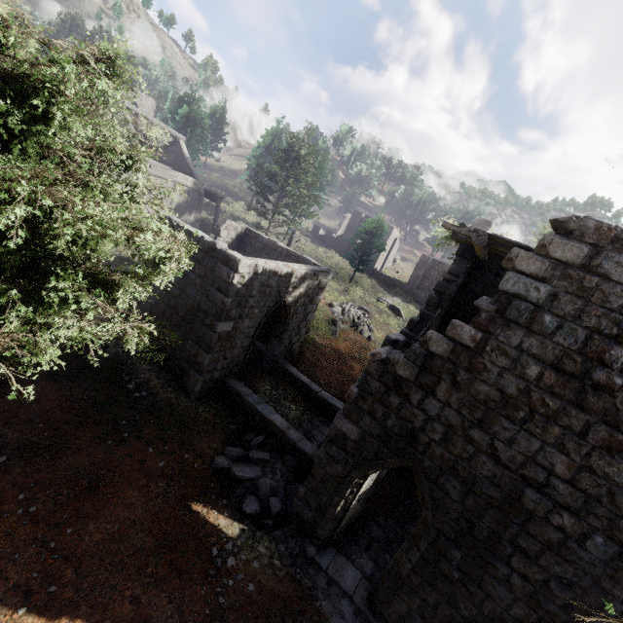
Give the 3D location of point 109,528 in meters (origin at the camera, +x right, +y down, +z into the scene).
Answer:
(-4.25, 4.55, 6.55)

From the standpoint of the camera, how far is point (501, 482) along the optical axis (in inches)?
235

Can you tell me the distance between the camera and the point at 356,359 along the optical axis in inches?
749

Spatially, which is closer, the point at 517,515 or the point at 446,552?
the point at 517,515

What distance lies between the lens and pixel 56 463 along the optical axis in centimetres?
711

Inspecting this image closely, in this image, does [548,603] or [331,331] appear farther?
[331,331]

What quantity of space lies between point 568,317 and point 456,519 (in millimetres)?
4557

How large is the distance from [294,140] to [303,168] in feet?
7.78

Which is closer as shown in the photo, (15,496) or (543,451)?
(543,451)

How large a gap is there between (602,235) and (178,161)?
29.7 m

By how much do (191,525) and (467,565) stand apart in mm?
6093

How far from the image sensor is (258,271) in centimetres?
1015

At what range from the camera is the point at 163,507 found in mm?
7340

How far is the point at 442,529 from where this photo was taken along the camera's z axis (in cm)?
660

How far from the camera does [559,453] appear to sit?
5.49 m

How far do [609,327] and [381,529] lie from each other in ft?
28.6

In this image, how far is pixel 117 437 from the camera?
8266 mm

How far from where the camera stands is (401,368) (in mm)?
6812

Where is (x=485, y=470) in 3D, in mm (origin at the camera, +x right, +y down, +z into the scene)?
(3410, 3124, 6113)

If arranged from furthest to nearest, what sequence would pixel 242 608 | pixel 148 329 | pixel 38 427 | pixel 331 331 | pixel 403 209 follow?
pixel 403 209 > pixel 331 331 > pixel 38 427 > pixel 242 608 > pixel 148 329

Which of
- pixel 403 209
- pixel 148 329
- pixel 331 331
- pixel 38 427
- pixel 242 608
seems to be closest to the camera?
pixel 148 329

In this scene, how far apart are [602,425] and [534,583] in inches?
129

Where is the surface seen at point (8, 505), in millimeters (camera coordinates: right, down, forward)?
(-5966, 3821, 6129)
